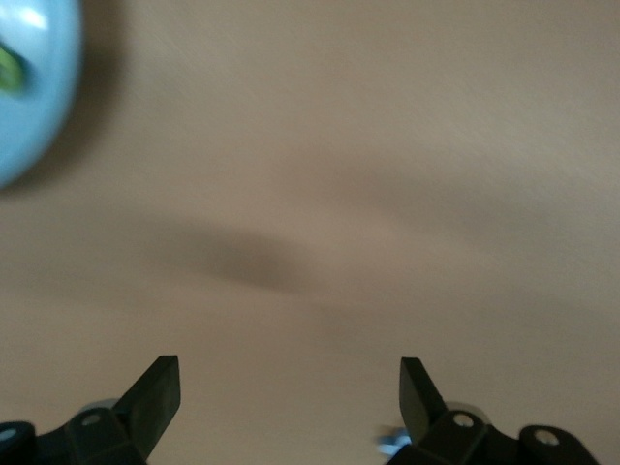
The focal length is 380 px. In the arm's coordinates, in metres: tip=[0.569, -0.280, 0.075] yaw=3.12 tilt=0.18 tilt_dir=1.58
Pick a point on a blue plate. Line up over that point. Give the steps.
Blue plate: pixel (40, 29)
Where the gripper would land: (296, 300)
Offset right in the image ≈ -0.123 m
Offset up in the image ≈ 0.155 m
Image right, in the arm's axes = (cos(yaw), sin(yaw)) = (cos(3.12), sin(3.12)) = (-1.000, 0.022)
Image up, in the arm's axes = (-sin(yaw), cos(yaw)) = (-0.022, -1.000)
Move = offset right * image right + offset up * image up = -0.123 * (-1.000, 0.022) + 0.155 * (-0.022, -1.000) = (0.120, -0.158) m
New position = tip + move = (0.569, -0.280) + (0.120, -0.158) = (0.689, -0.438) m
Length of the move = sqrt(0.120^2 + (-0.158)^2) = 0.198 m
Lined up before the move (within 0.02 m)? 0.198 >= 0.02, so no
